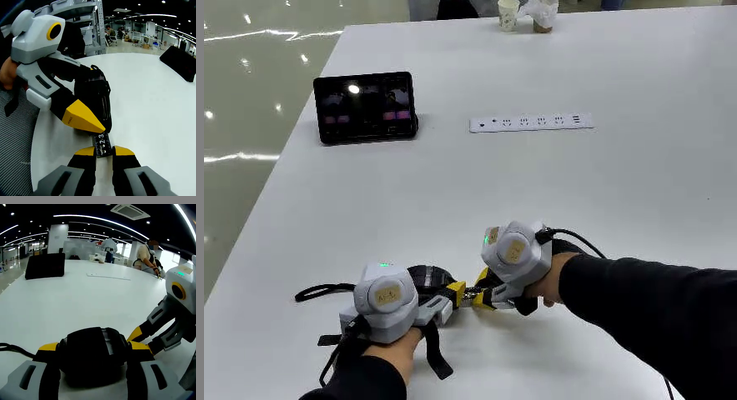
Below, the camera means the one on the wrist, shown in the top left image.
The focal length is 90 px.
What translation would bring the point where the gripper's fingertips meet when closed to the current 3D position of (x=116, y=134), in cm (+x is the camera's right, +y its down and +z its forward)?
(1.8, -0.6, 1.7)

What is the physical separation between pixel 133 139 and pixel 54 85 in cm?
14.6

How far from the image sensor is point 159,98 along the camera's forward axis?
0.590 ft

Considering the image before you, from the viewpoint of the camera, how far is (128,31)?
3379 mm

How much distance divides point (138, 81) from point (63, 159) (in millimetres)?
265

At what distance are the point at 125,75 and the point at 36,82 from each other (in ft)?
0.806

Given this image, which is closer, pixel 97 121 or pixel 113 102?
pixel 97 121

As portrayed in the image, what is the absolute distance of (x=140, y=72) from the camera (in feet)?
0.888

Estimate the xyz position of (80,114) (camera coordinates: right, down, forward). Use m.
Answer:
(-0.019, 0.018, 0.091)

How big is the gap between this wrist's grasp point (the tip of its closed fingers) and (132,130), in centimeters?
5.2

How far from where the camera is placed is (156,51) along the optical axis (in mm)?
2672

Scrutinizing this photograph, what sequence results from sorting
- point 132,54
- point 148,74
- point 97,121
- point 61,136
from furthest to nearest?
1. point 132,54
2. point 148,74
3. point 61,136
4. point 97,121

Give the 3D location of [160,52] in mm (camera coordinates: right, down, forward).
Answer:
(2662, -2082, 2680)

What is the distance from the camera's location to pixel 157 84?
216 millimetres

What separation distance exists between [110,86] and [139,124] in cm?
12.6

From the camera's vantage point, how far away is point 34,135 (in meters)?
0.150

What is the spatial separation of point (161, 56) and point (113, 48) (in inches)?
123.99

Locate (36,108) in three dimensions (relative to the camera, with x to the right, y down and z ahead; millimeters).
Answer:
(-188, 28, 214)

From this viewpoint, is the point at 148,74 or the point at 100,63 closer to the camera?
the point at 148,74

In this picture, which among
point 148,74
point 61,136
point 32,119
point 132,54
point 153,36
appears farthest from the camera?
point 153,36

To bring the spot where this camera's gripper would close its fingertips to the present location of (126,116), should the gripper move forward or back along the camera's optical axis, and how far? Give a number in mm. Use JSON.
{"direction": "forward", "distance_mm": 40}

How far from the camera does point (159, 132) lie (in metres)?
0.122

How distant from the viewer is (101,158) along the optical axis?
111 mm

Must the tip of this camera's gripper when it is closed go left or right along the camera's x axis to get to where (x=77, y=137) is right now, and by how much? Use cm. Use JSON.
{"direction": "left", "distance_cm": 5.1}

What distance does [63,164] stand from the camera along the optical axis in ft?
0.349

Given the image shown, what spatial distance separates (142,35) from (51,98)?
15.101ft

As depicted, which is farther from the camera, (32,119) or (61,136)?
(32,119)
